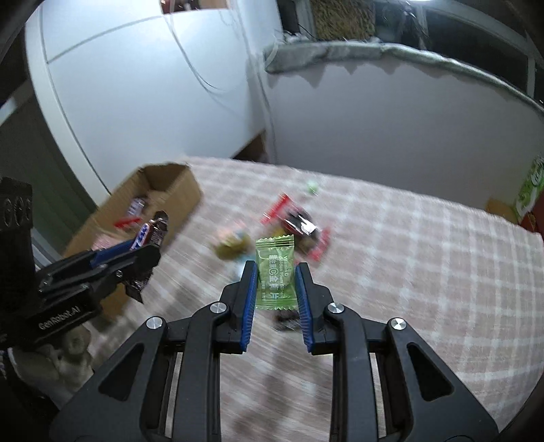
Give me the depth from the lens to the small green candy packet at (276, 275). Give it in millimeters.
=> 134
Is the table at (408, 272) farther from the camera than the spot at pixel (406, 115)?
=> no
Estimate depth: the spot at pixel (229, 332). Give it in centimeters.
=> 6.9
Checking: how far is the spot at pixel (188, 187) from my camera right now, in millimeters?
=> 295
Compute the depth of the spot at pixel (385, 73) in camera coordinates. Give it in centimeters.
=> 44.0
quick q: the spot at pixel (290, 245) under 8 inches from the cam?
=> yes
